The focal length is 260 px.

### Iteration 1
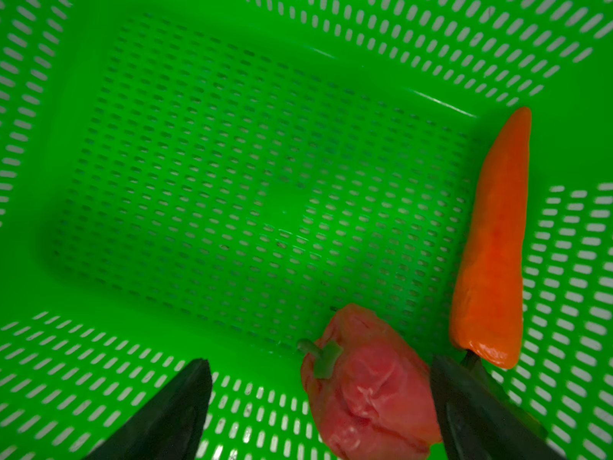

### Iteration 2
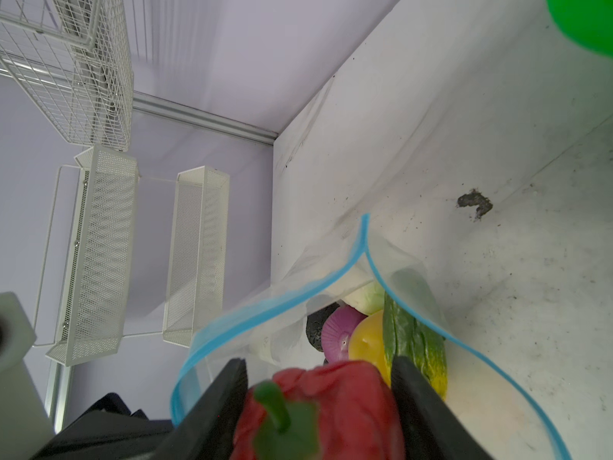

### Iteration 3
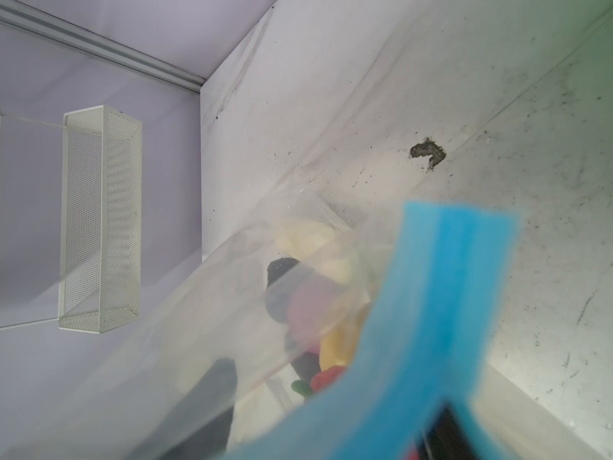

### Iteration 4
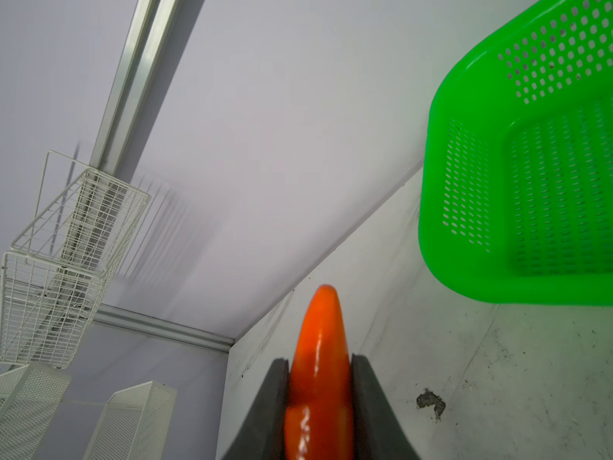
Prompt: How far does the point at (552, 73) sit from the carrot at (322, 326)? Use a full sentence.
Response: The estimated distance from the point at (552, 73) to the carrot at (322, 326) is 35.4 centimeters.

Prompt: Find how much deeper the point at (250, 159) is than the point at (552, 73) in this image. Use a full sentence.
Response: The range offset of the point at (250, 159) beyond the point at (552, 73) is 15.8 centimeters.

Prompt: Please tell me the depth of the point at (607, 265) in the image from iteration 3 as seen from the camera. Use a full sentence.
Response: The point at (607, 265) in the image from iteration 3 is at a depth of 14.2 centimeters.

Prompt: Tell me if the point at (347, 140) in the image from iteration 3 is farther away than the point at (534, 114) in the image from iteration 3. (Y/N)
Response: Y

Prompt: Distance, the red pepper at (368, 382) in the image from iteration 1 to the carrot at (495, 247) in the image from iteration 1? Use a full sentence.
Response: The vector from the red pepper at (368, 382) in the image from iteration 1 to the carrot at (495, 247) in the image from iteration 1 has a length of 10.4 centimeters.

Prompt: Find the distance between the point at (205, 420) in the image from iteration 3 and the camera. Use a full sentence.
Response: In camera coordinates, the point at (205, 420) in the image from iteration 3 has a depth of 7.6 centimeters.

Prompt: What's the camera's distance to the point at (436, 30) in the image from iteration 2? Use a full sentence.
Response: Relative to the camera, the point at (436, 30) in the image from iteration 2 sits at a depth of 27.7 centimeters.

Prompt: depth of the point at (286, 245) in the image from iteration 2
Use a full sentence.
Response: From the lens, the point at (286, 245) in the image from iteration 2 is about 60.4 centimeters away.

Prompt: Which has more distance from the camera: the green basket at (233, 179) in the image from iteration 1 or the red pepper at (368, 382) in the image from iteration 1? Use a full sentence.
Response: Of the red pepper at (368, 382) in the image from iteration 1 and the green basket at (233, 179) in the image from iteration 1, the more distant from the viewpoint is the green basket.

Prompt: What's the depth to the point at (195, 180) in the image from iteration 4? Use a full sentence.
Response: The point at (195, 180) in the image from iteration 4 lies at roughly 43.0 centimeters from the camera.

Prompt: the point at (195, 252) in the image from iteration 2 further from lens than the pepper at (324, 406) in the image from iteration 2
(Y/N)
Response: Y

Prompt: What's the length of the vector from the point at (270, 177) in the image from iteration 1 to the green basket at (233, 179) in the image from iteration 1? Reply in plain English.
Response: Straight-line distance, the point at (270, 177) in the image from iteration 1 to the green basket at (233, 179) in the image from iteration 1: 2.5 centimeters.

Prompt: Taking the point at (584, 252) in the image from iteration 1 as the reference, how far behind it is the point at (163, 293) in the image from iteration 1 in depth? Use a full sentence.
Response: Taking the point at (584, 252) in the image from iteration 1 as the reference, the point at (163, 293) in the image from iteration 1 is farther away by 4.6 centimeters.

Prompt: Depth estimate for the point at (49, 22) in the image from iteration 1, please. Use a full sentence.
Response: Measured from the camera, the point at (49, 22) in the image from iteration 1 is 15.1 centimeters away.

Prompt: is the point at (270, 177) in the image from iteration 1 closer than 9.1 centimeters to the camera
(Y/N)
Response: N

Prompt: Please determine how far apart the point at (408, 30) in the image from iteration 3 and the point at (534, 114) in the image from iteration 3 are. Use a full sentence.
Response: Between the point at (408, 30) in the image from iteration 3 and the point at (534, 114) in the image from iteration 3, the distance is 13.4 centimeters.

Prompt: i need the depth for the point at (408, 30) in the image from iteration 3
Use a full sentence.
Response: The range from the camera to the point at (408, 30) in the image from iteration 3 is 23.0 centimeters.

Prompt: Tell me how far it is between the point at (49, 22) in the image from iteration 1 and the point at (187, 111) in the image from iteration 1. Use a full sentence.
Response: The 3D distance between the point at (49, 22) in the image from iteration 1 and the point at (187, 111) in the image from iteration 1 comes to 8.1 centimeters.

